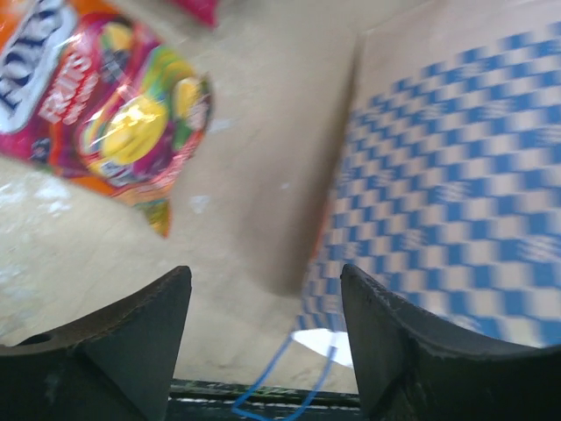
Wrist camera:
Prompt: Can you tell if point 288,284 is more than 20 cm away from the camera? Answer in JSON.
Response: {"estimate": true}

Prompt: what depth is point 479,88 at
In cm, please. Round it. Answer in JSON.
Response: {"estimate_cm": 21}

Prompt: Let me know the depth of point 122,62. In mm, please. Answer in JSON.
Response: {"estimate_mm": 217}

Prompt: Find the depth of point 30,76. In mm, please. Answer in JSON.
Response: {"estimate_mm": 203}

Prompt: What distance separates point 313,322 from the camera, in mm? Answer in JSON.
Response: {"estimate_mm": 261}

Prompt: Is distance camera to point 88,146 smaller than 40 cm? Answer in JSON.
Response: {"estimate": true}

